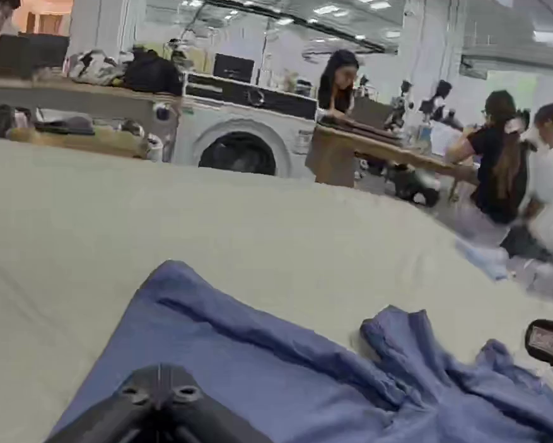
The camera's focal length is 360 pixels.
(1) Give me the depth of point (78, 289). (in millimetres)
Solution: 363 millimetres
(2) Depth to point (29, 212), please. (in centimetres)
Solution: 48.2 centimetres
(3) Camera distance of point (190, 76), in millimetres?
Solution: 1306 millimetres
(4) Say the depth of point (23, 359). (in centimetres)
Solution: 24.4 centimetres
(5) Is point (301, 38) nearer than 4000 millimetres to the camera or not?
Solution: no
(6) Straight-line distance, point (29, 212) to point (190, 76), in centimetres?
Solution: 99.9 centimetres
